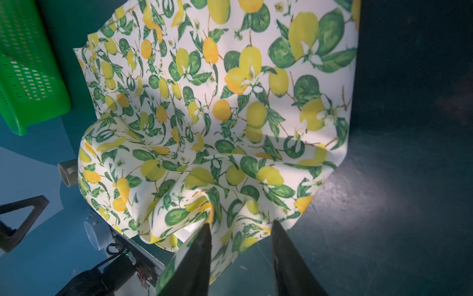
Q: What forward advance puts the fingertips level with the fabric near column 220, row 82 in mm? No need to be exact.
A: 102 millimetres in the pointing direction.
Q: How much lateral travel brings the tool tip in line with the fabric near column 220, row 82 in mm? No need to be exact.
A: It's 14 millimetres to the left.
